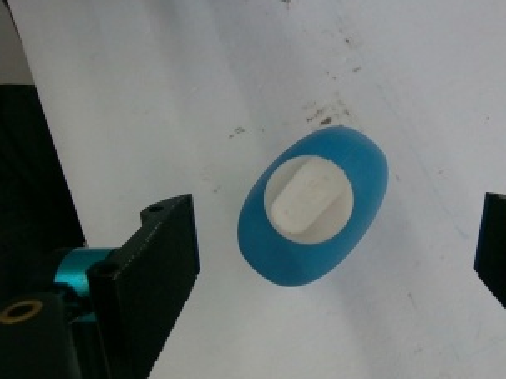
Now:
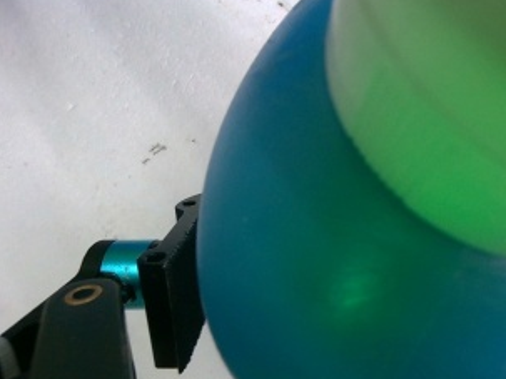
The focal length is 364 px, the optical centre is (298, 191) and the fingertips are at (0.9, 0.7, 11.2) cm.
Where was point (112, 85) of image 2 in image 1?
[221, 80]
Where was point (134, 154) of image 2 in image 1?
[225, 130]
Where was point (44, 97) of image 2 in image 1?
[180, 80]
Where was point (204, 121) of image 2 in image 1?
[272, 118]
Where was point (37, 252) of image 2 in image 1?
[162, 176]
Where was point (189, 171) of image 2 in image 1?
[255, 149]
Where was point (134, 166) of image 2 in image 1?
[223, 137]
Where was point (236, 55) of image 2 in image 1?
[304, 75]
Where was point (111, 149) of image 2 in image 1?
[212, 123]
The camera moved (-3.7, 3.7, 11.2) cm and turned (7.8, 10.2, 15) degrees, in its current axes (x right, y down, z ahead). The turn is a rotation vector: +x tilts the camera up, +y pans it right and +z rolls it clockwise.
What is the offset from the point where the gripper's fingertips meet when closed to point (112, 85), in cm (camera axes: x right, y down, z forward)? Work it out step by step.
In image 1: (221, 80)
Lens distortion: small
With the camera's turn undone = (221, 80) rotated by (-7.8, -10.2, -15) degrees = (133, 160)
Shift in y = 160 − 85 = 75 px
Pixels from centre = 160 − 191 = -31 px
Depth = (focal length × move down − pixels from centre × move ahead) / shift = (364 × 3.7 − (-31) × 11.2) / 75 = (1346.8 − (-347.2)) / 75 = 1694 / 75 = 22.6 cm
Right of the camera = (x − centre x) × depth / focal length = (112 − 298) × 22.6 / 364 = -11.5 cm
Down from the camera = (y − centre y) × depth / focal length = (85 − 191) × 22.6 / 364 = -6.6 cm
Offset = (right, down, depth) − fingertips = (-11.5, -6.6, 22.6) − (0.9, 0.7, 11.2) = (-12.4, -7.3, 11.4) cm
Between the fingers? no
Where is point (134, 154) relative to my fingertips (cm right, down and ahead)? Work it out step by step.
In image 1: (225, 130)
Lens distortion: small
With the camera's turn undone = (225, 130) rotated by (-7.8, -10.2, -15) degrees = (148, 208)
Shift in y = 208 − 154 = 54 px
Pixels from centre = 208 − 191 = 17 px
Depth = (focal length × move down − pixels from centre × move ahead) / shift = (364 × 3.7 − 17 × 11.2) / 54 = (1346.8 − 190.4) / 54 = 1156.4 / 54 = 21.4 cm
Right of the camera = (x − centre x) × depth / focal length = (134 − 298) × 21.4 / 364 = -9.6 cm
Down from the camera = (y − centre y) × depth / focal length = (154 − 191) × 21.4 / 364 = -2.2 cm
Offset = (right, down, depth) − fingertips = (-9.6, -2.2, 21.4) − (0.9, 0.7, 11.2) = (-10.5, -2.9, 10.2) cm
Between the fingers? no
